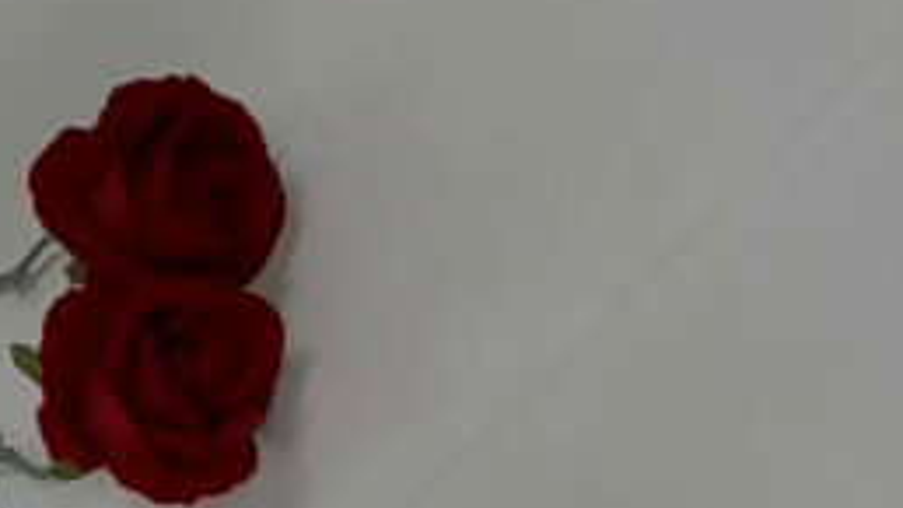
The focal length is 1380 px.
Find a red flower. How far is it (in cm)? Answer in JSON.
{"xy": [176, 169], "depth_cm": 50.8}
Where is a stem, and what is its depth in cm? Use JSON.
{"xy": [12, 278], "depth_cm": 61.8}
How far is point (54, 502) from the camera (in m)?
0.56
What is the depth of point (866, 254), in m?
0.40
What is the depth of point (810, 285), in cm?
40.6
